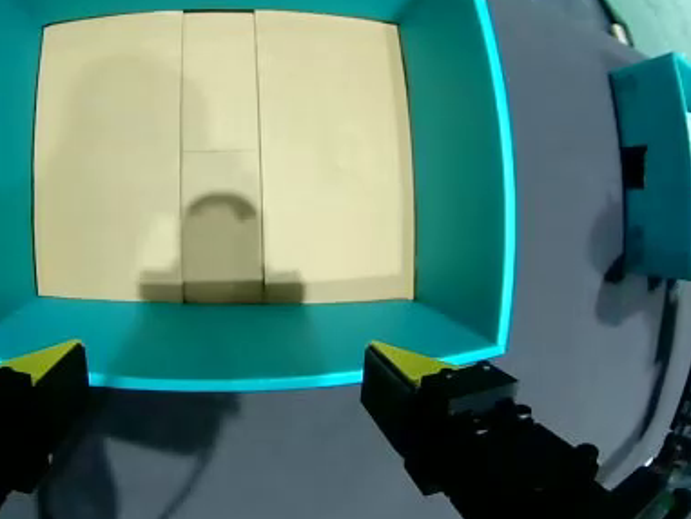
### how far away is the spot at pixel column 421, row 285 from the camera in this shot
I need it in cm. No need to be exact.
36 cm

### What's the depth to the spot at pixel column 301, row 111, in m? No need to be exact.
0.32 m

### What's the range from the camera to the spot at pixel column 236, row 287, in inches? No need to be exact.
13 in

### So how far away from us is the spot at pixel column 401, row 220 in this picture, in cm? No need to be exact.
36 cm

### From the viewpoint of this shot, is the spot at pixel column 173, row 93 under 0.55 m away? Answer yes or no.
yes

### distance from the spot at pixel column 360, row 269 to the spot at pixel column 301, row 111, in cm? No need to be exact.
15 cm

